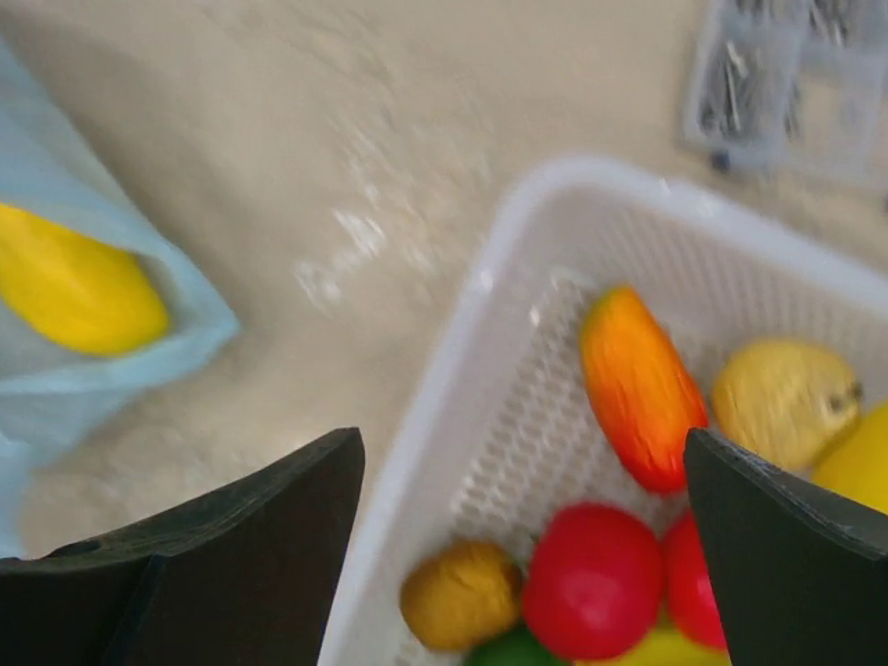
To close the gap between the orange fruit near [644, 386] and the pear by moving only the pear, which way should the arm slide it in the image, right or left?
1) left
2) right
1

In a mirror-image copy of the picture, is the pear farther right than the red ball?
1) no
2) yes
1

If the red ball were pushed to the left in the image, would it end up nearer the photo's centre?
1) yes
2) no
1

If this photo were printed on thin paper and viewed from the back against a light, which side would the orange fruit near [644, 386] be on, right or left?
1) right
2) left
2

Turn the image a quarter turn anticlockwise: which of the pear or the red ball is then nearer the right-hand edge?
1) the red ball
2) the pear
1

